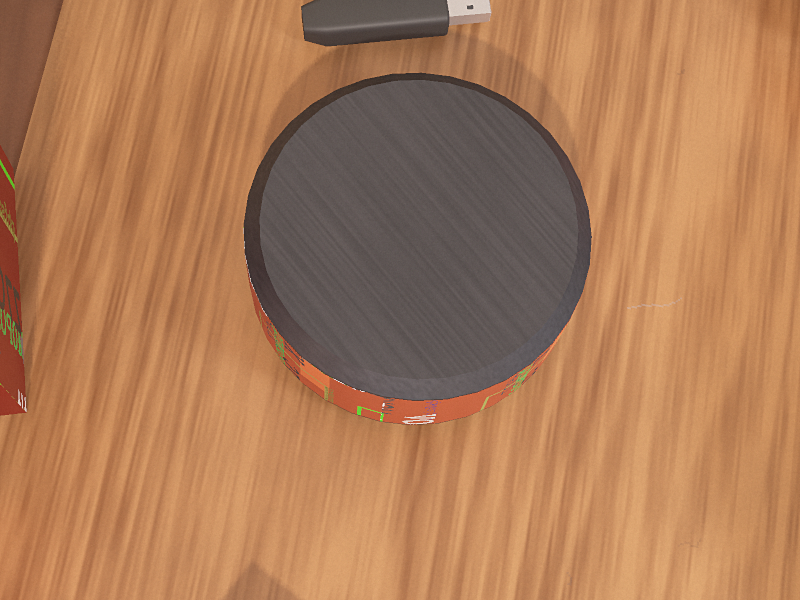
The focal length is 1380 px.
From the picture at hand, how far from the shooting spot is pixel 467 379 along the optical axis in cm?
32.3

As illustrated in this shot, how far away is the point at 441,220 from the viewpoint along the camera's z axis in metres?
0.333

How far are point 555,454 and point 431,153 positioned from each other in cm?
8.3

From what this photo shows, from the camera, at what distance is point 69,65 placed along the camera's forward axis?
1.244 ft

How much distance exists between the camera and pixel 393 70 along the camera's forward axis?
384 millimetres

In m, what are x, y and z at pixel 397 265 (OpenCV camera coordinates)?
(-0.001, -0.008, 0.329)

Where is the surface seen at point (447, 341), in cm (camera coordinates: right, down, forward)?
(1.1, 1.0, 32.4)

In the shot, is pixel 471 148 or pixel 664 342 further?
pixel 664 342

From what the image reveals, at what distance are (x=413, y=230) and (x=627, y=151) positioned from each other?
0.262 ft

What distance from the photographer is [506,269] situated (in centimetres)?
33.1

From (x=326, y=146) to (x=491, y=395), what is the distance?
7.3cm

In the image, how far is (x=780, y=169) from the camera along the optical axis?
38.1 cm

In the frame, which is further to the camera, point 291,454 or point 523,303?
point 291,454

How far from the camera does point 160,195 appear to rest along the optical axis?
1.211 feet

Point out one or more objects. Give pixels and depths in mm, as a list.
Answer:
- can (415, 247): 331 mm

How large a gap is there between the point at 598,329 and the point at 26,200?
155mm

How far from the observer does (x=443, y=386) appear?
0.323 m

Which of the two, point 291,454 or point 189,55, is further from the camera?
point 189,55
